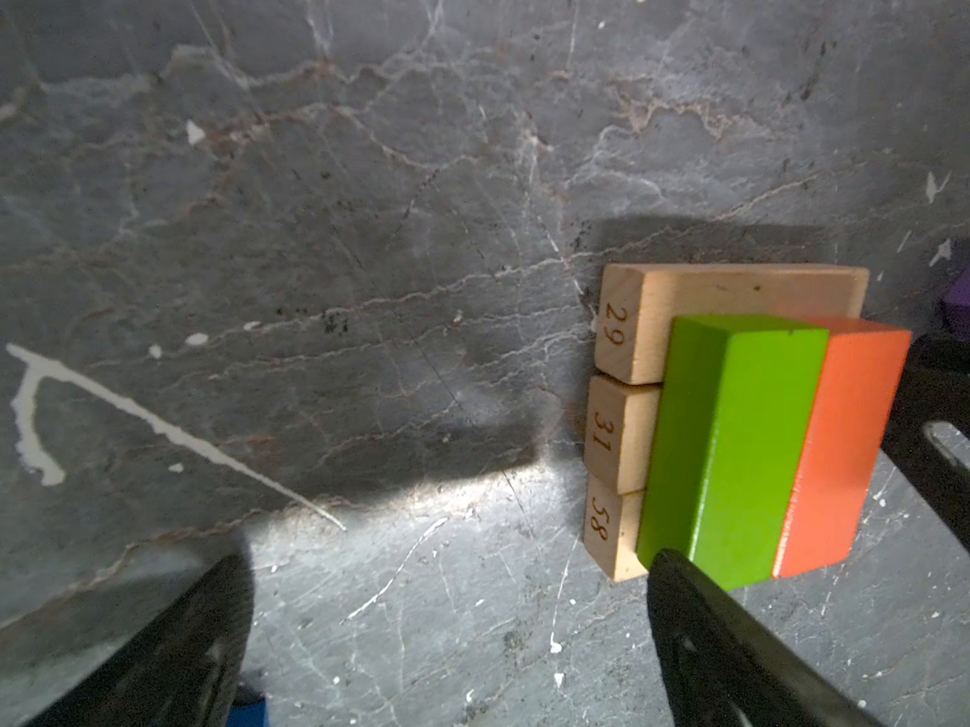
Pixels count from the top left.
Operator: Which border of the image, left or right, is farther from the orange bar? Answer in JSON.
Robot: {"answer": "left"}
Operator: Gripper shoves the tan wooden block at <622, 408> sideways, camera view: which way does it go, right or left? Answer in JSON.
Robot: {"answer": "right"}
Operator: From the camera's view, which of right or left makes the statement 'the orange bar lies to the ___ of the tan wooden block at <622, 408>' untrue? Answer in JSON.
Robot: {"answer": "left"}
